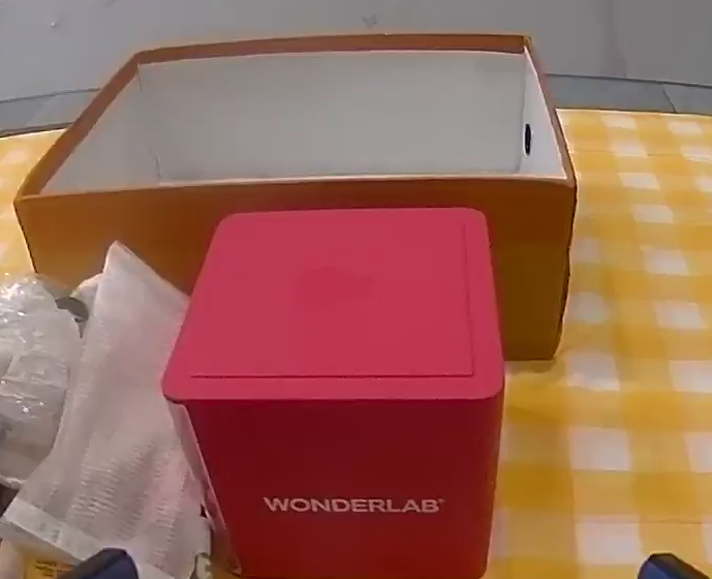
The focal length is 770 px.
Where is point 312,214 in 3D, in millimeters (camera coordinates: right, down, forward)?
(-19, -32, 334)

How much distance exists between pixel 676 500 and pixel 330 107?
0.358 m

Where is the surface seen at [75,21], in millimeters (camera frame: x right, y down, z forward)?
(-698, -681, 1775)

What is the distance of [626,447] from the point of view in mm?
363

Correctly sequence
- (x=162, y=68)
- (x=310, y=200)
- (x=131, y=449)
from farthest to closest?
(x=162, y=68)
(x=310, y=200)
(x=131, y=449)

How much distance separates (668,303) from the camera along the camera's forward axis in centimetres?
44.8

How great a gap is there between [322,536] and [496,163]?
0.351 meters

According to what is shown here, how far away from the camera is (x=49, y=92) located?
189.8cm

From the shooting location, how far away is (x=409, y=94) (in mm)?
540

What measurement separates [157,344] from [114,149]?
0.231 metres

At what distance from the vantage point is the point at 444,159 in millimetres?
568

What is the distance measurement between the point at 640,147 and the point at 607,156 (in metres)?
0.038

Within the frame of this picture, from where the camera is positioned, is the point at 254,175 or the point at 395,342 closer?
the point at 395,342

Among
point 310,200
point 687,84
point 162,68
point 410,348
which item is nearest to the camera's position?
point 410,348

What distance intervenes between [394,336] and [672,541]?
16.8cm

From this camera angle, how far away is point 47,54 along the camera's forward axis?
72.15 inches

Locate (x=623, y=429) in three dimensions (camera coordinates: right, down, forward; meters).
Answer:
(0.135, 0.069, 0.372)

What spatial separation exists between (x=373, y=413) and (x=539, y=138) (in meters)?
0.270

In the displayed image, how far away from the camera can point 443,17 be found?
1.700 m

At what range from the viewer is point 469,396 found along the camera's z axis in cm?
24.5

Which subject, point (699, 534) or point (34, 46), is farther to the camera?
point (34, 46)

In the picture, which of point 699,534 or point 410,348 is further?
point 699,534

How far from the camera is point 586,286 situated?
1.523 ft
